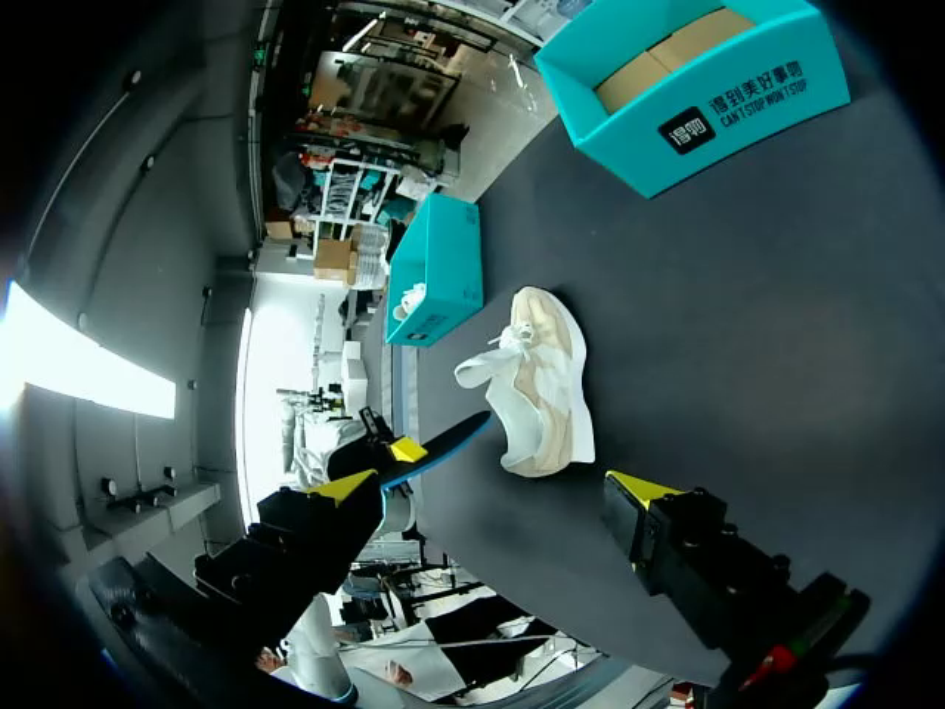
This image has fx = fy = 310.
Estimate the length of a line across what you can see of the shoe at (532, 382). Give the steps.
Actual span ≈ 21.0 cm
Opposite edges: (504, 328), (575, 462)
Span in the image = √((575 - 504)² + (462 - 328)²) = 152 px
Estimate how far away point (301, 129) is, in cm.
206.3
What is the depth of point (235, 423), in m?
3.44
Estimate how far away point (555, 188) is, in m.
0.49
